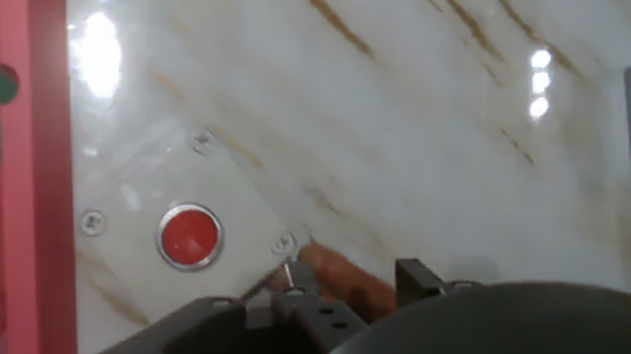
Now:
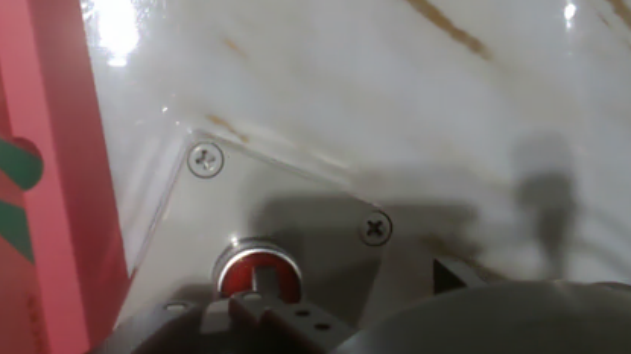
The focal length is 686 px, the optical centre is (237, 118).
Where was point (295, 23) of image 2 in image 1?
[229, 13]
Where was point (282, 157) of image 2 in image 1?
[207, 114]
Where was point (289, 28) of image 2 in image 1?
[224, 16]
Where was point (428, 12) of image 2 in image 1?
[331, 18]
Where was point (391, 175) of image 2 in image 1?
[291, 139]
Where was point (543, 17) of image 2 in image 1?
[418, 33]
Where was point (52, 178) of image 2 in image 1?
[24, 101]
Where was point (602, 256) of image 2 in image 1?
[449, 223]
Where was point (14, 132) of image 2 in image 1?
[1, 59]
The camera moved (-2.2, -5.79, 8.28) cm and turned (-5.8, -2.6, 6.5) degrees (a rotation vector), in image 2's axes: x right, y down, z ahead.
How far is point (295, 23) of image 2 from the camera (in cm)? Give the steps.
Match in image 1: (229, 13)
Lens distortion: small
Without the rotation = (229, 13) rotated by (5.8, 2.6, -6.5) degrees = (244, -59)
Disparity in y = -59 - 23 = -82 px
Pixels from centre = -59 - 118 = -177 px
Depth = (focal length * move down - pixels from centre * move ahead) / disparity = (686 * (-5.79) - (-177) * 8.28) / (-82) = (-3971.94 - (-1465.56)) / (-82) = -2506.38 / (-82) = 30.6 cm
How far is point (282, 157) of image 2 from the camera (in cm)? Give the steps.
Match in image 1: (207, 114)
Lens distortion: small
Without the rotation = (207, 114) rotated by (5.8, 2.6, -6.5) degrees = (234, 46)
Disparity in y = 46 - 157 = -111 px
Pixels from centre = 46 - 118 = -72 px
Depth = (focal length * move down - pixels from centre * move ahead) / disparity = (686 * (-5.79) - (-72) * 8.28) / (-111) = (-3971.94 - (-596.16)) / (-111) = -3375.78 / (-111) = 30.4 cm
